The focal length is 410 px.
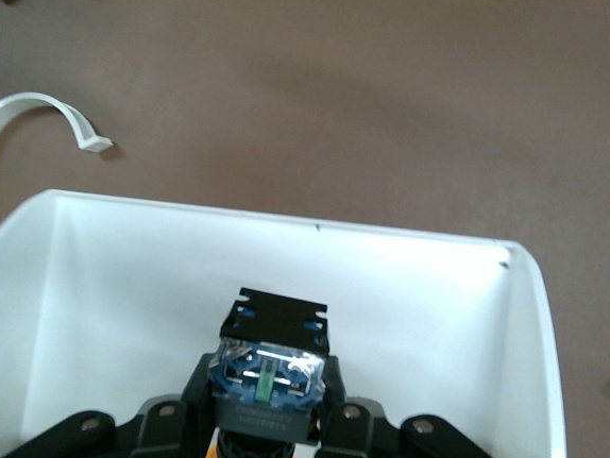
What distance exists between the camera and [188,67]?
45.9 cm

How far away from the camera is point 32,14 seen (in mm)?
494

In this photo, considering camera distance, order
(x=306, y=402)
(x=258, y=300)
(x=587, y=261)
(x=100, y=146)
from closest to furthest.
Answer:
(x=306, y=402)
(x=258, y=300)
(x=587, y=261)
(x=100, y=146)

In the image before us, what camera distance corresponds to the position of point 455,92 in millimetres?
413

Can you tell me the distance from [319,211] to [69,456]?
1.129ft

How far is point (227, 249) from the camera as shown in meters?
0.227

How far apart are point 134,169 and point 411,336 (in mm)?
367

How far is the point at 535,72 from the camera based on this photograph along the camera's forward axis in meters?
0.403

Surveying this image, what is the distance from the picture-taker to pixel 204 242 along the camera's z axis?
0.748 ft

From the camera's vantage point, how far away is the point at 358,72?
42.9 cm

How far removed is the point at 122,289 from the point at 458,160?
0.326 meters

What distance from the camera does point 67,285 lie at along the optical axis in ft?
0.790

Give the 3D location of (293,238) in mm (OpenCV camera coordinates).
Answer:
(-6, 5, 220)

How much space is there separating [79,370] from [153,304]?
0.196ft

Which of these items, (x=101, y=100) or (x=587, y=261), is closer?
(x=587, y=261)

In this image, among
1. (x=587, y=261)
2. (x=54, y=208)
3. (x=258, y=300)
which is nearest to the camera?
(x=258, y=300)

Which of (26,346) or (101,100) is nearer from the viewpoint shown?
(26,346)

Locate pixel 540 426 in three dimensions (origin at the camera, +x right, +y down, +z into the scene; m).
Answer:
(0.100, 0.084, 0.174)

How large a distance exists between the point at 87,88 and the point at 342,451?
0.512 meters

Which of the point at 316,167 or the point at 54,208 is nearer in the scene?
the point at 54,208

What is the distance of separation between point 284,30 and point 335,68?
0.073 m

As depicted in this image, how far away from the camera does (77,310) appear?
0.243 metres

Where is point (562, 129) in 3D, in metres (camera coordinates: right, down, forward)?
(0.248, -0.096, 0.395)
